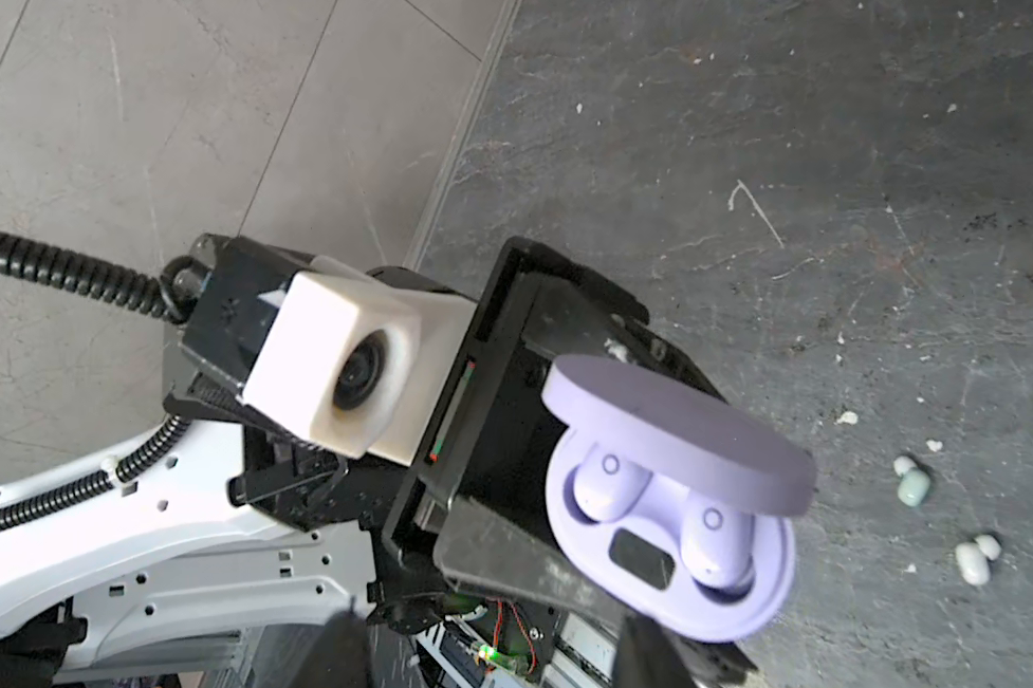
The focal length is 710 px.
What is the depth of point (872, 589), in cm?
44.7
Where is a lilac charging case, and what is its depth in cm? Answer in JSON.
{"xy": [638, 416], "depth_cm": 14.1}
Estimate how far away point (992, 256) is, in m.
0.459
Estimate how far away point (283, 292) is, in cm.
16.1
